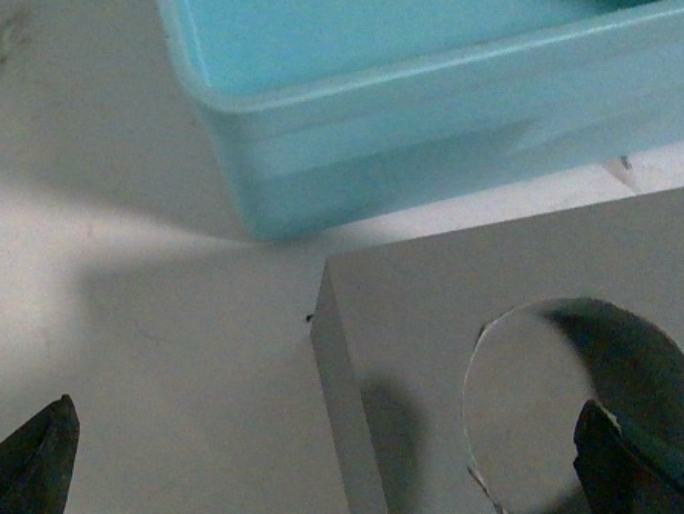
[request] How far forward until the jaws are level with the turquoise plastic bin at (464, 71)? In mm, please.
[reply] Approximately 53 millimetres.
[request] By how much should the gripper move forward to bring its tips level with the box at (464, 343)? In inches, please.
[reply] 1.1 inches more.
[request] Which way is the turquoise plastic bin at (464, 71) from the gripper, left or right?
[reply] For the turquoise plastic bin at (464, 71), it's right.
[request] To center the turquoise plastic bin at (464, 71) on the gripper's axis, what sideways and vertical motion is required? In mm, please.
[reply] Move the gripper 34 millimetres right and 43 millimetres up.
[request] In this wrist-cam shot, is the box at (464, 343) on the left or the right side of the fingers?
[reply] Easy: right.
